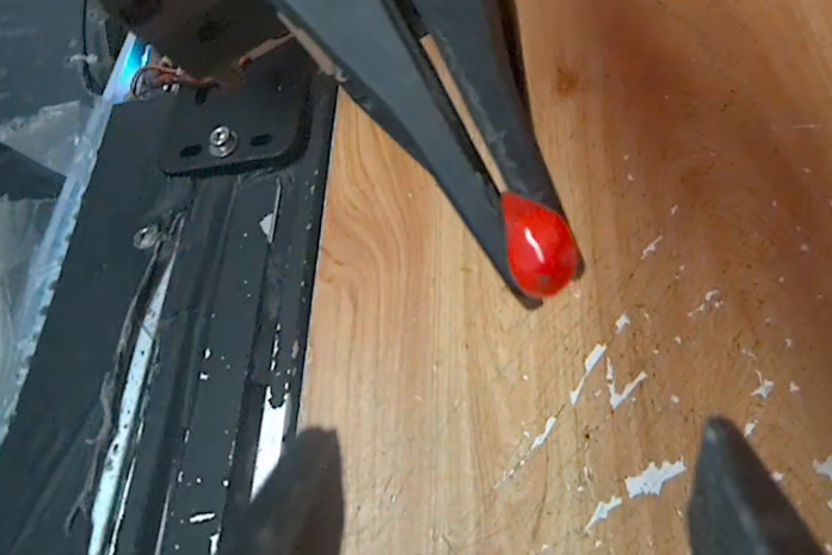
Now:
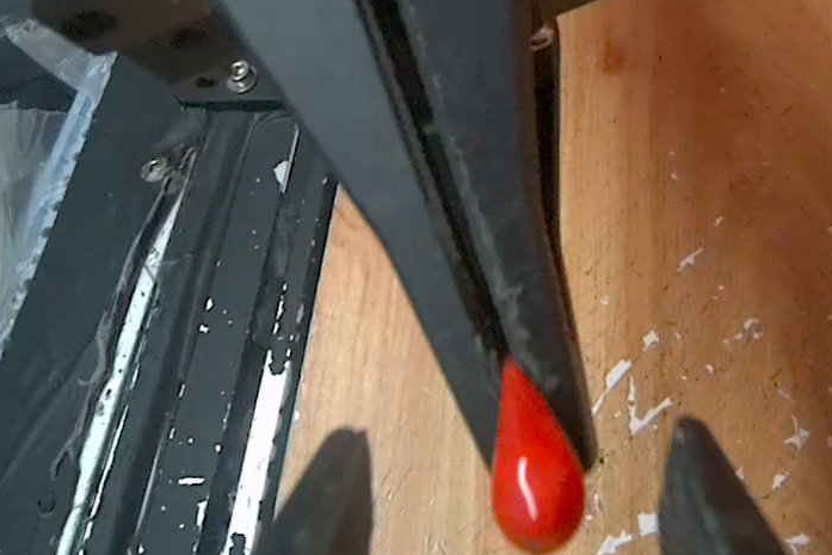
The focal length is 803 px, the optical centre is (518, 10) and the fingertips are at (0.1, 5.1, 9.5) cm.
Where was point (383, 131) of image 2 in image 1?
[385, 35]
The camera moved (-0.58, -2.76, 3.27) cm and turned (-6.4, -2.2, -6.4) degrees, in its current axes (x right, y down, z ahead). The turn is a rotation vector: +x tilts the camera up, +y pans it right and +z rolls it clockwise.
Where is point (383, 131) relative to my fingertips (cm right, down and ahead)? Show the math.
Same point in image 1: (385, 35)
Lens distortion: small
With the camera's turn undone = (385, 35) rotated by (6.4, 2.2, 6.4) degrees = (419, -68)
Disparity in y = -68 - 131 = -199 px
Pixels from centre = -68 - 10 = -78 px
Depth = (focal length * move down - pixels from centre * move ahead) / disparity = (803 * (-2.76) - (-78) * 3.27) / (-199) = (-2216.28 - (-255.06)) / (-199) = -1961.22 / (-199) = 9.9 cm
Right of the camera = (x - centre x) * depth / focal length = (383 - 518) * 9.9 / 803 = -1.7 cm
Down from the camera = (y - centre y) * depth / focal length = (131 - 10) * 9.9 / 803 = 1.5 cm
Offset = (right, down, depth) - fingertips = (-1.7, 1.5, 9.9) - (0.1, 5.1, 9.5) = (-1.8, -3.6, 0.4) cm
Between the fingers? no
